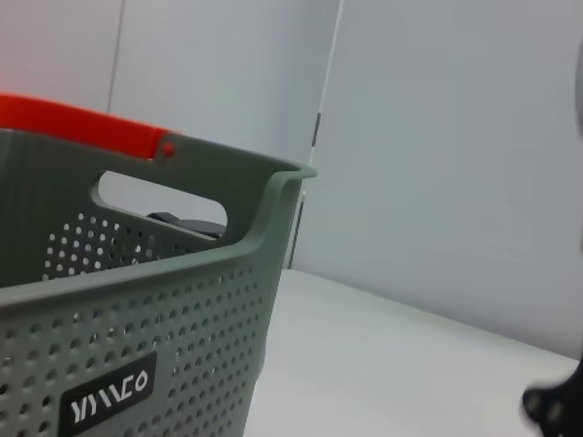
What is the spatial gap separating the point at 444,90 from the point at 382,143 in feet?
0.323

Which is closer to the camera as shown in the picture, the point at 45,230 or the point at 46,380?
the point at 46,380

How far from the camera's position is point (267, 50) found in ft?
2.811

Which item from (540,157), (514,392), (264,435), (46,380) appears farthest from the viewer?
(540,157)

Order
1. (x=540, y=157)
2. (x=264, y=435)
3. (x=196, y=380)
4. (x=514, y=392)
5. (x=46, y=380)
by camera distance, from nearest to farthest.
1. (x=46, y=380)
2. (x=196, y=380)
3. (x=264, y=435)
4. (x=514, y=392)
5. (x=540, y=157)

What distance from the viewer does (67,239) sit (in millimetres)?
556

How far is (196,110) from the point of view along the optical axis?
0.771 m

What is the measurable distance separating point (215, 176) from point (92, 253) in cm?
11.3

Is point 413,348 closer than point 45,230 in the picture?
No

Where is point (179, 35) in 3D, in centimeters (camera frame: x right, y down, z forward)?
(-10.3, -16.9, 71.7)

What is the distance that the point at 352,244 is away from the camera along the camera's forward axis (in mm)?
1004

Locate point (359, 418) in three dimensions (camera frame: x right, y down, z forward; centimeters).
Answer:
(5.3, 15.5, 60.5)

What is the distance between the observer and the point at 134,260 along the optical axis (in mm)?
542

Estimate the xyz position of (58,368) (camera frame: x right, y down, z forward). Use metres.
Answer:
(-0.087, 0.056, 0.291)

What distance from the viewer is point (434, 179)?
0.950 metres

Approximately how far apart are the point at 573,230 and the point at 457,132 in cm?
17.3

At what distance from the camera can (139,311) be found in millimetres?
325

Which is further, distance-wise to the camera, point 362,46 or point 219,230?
point 362,46

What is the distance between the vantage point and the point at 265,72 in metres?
0.863

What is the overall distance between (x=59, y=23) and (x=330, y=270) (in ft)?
1.748

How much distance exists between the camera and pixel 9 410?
276mm

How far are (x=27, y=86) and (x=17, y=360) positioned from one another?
356 mm

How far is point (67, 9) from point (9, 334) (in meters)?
0.389
